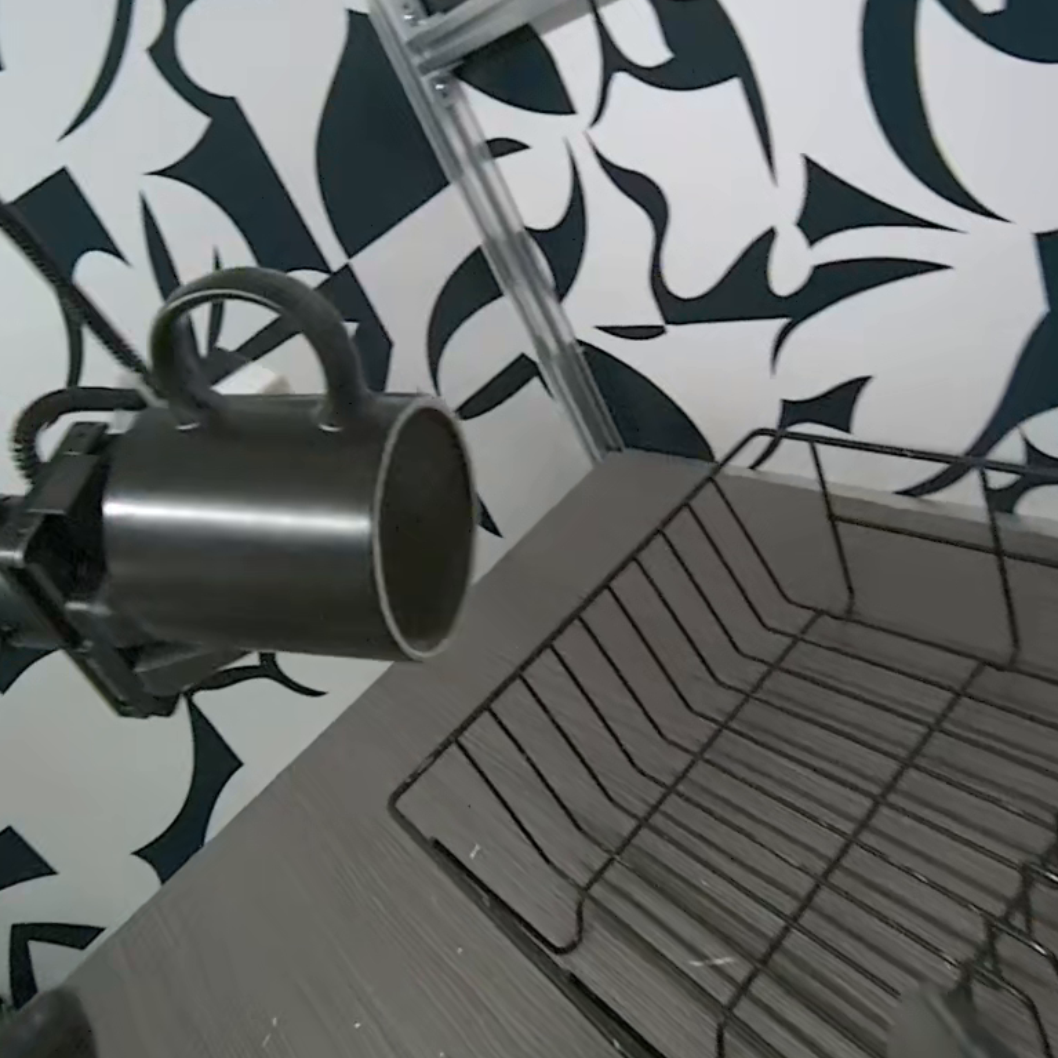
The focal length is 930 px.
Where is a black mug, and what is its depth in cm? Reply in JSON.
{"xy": [283, 509], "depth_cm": 27.5}
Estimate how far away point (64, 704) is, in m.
0.731
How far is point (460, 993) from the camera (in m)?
0.531
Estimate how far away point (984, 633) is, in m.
0.552
